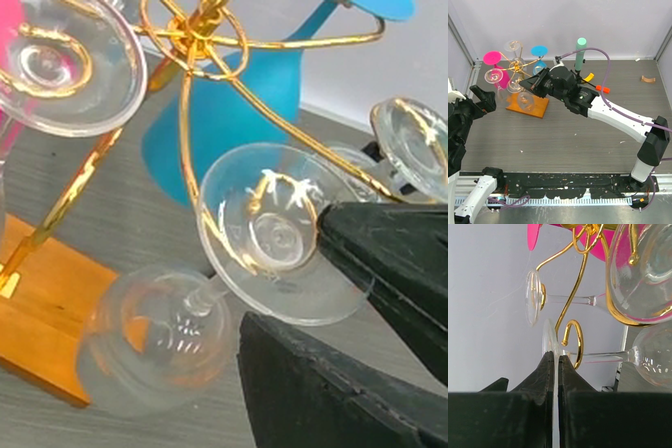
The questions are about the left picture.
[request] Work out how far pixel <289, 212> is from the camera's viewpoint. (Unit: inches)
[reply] About 10.5 inches.
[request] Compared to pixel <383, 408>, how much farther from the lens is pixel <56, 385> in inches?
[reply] About 16.8 inches.
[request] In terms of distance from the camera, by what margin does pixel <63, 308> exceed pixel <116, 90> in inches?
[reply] About 12.4 inches.
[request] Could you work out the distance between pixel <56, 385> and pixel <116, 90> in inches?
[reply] About 13.4 inches.
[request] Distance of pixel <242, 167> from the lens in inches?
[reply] About 10.4 inches.
